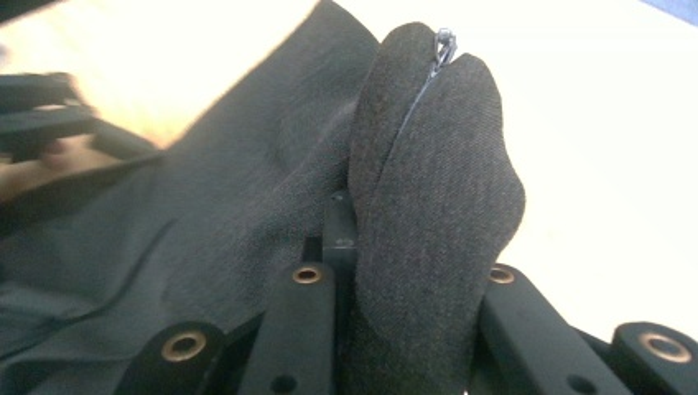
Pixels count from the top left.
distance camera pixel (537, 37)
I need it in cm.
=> Pixel (537, 37) sits about 28.1 cm away.
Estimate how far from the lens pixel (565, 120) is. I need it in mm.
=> 239 mm from the camera.
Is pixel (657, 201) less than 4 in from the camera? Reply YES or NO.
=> NO.
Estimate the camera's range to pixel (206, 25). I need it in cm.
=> Estimated at 31.9 cm.
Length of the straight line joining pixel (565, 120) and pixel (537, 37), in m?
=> Just about 0.087 m.
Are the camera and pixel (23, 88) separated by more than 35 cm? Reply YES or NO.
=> NO.
